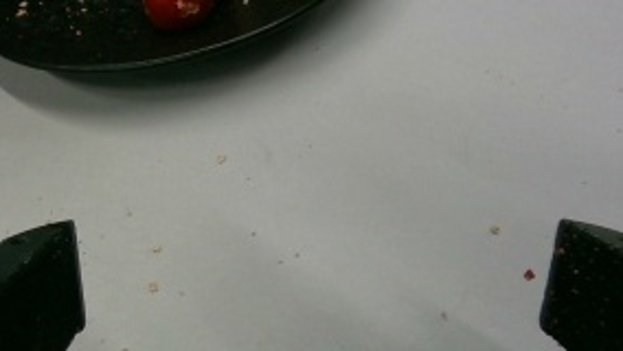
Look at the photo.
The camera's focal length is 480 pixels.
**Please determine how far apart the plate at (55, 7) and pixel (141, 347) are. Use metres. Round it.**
The distance is about 0.17 m.

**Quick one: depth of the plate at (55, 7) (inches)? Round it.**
8 in.

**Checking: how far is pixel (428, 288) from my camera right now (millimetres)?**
It's 134 mm away.

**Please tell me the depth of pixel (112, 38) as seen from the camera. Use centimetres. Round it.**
Estimated at 19 cm.

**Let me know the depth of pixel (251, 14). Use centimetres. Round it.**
Roughly 19 cm.

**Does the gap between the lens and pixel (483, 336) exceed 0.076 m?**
Yes

